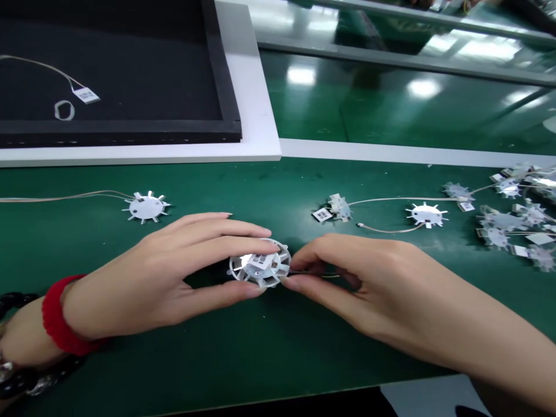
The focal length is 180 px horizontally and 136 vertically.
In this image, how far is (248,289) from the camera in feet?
0.396

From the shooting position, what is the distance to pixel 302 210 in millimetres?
207

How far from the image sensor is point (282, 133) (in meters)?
1.969

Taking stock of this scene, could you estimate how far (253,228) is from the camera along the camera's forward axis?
0.471 ft

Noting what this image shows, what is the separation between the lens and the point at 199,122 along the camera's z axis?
0.578 ft

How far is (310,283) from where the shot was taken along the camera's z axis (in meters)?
0.124

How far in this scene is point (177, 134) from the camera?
17.8cm

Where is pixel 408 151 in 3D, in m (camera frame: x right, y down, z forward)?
(0.195, -0.114, 0.279)

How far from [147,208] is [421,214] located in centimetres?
30.3

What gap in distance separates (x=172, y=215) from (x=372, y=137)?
123.1 cm

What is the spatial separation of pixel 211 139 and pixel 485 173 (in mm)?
402

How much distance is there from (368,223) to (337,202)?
0.182ft

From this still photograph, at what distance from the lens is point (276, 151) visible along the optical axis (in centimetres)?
21.4

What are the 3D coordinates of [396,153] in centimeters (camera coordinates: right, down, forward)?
(17.2, -10.7, 27.1)

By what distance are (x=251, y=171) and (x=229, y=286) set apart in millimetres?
162

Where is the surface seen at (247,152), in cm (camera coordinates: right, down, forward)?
(-3.5, -8.7, 20.6)

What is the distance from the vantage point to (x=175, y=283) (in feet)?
0.325
